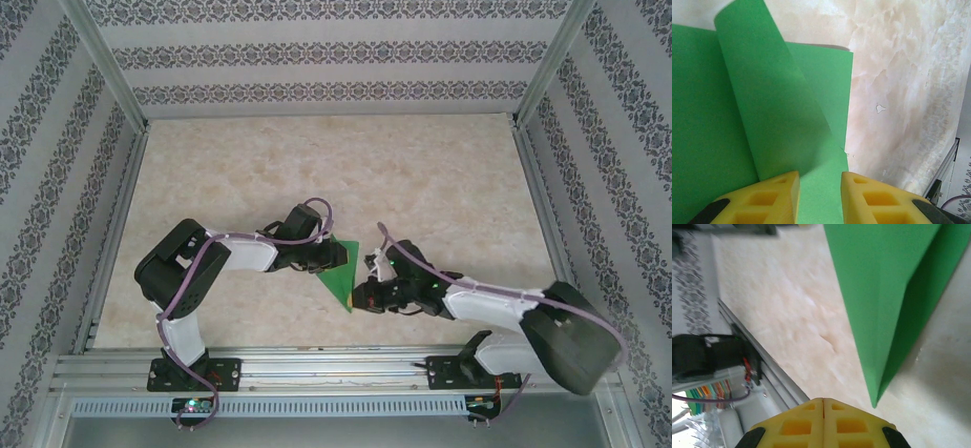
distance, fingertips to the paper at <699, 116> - 6.2cm
